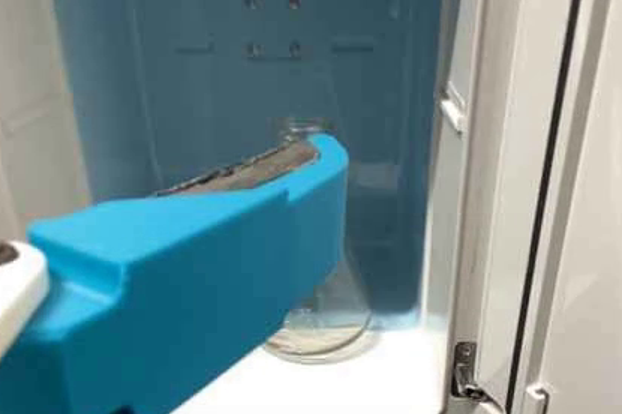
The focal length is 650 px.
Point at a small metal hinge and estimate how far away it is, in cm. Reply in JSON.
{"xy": [465, 351], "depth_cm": 34.8}
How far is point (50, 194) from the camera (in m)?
0.359
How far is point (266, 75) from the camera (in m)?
0.401
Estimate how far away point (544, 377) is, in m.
0.298
